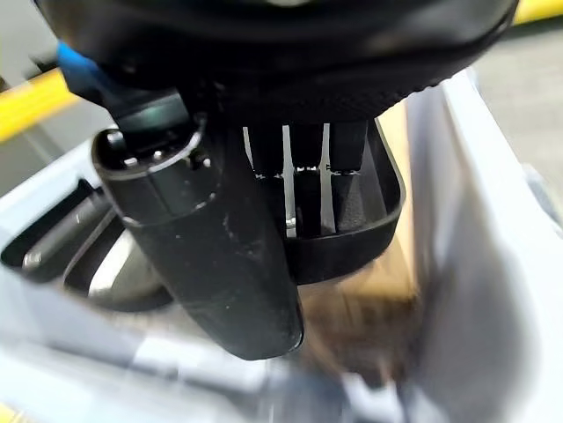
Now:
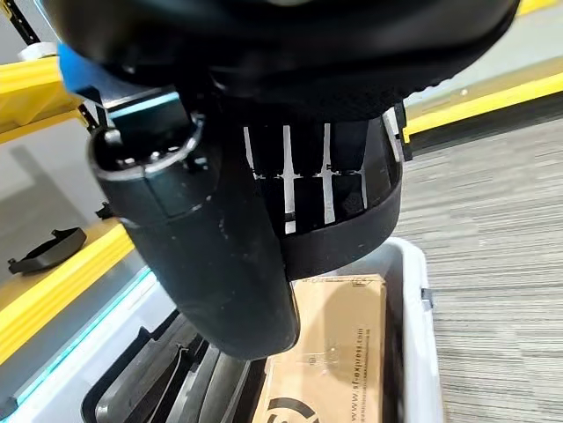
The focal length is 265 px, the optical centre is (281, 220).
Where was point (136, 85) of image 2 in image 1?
on the gripper
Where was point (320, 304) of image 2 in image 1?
hidden
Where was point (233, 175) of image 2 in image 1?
on the gripper
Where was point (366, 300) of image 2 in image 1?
hidden
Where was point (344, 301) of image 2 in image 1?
hidden
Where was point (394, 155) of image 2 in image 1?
moved
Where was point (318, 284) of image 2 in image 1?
hidden
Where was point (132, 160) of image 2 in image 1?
on the gripper
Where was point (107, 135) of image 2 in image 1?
on the gripper
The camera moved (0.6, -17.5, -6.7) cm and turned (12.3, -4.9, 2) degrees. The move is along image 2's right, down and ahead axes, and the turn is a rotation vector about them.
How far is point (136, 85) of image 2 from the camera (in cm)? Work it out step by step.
Same point in image 1: it moves with the camera, so can't triangulate
Depth: about 5.0 cm
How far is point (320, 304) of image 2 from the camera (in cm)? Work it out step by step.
Same point in image 1: hidden, so can't triangulate
Depth: about 39.0 cm
